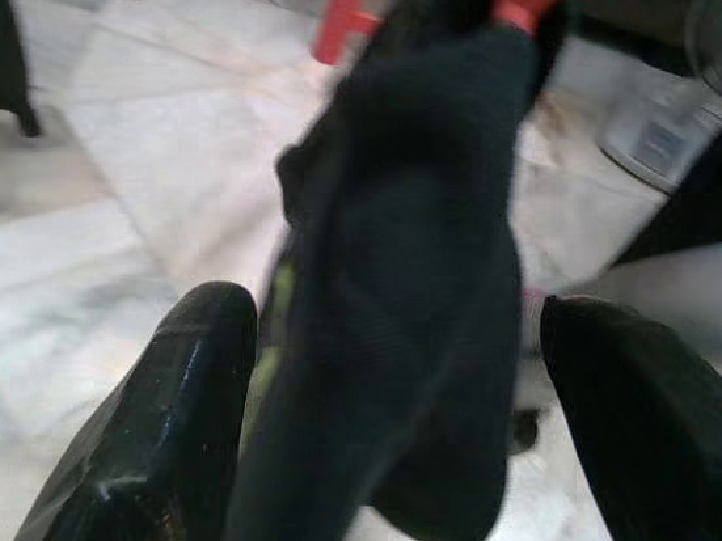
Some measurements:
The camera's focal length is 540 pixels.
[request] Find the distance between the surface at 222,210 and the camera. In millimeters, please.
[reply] 932mm
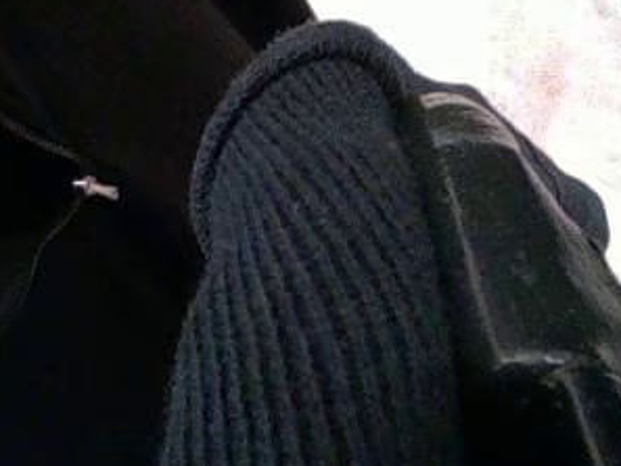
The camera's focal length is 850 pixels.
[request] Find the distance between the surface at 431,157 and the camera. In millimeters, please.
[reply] 70mm
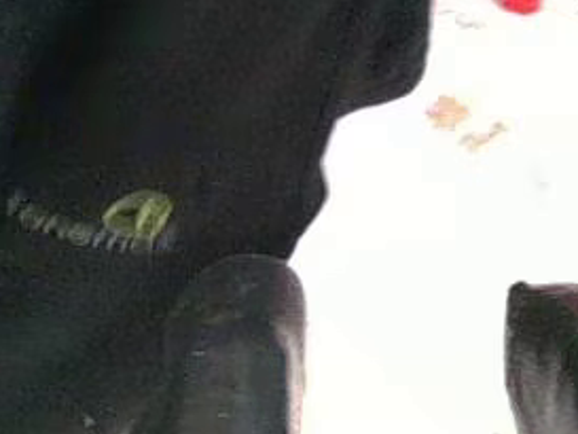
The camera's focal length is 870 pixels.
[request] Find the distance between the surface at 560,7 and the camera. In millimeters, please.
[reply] 1198mm
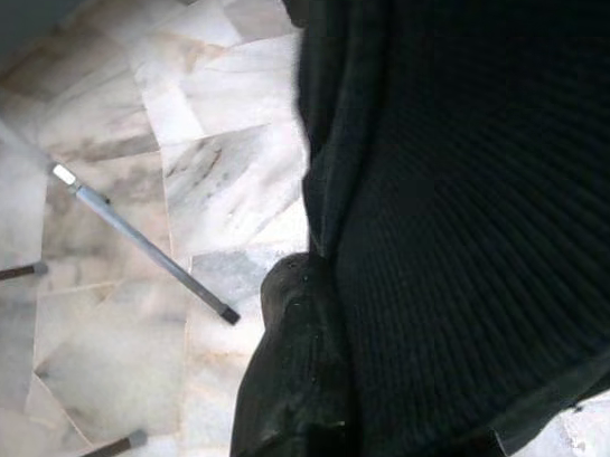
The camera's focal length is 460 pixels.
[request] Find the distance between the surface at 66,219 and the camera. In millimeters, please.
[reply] 998mm
